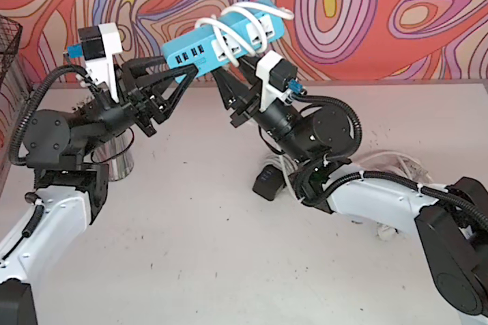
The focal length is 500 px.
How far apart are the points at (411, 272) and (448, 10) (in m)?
0.584
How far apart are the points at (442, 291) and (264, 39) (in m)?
0.369
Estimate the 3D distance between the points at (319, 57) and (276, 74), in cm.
59.1
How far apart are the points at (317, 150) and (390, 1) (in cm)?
57.8
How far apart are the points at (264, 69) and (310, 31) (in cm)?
54.1
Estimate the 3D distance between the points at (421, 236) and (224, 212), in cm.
51.5
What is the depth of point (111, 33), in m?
0.587
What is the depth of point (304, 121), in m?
0.678
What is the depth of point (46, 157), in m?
0.568
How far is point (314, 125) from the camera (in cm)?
66.2
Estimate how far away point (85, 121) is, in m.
0.638
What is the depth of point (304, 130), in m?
0.665
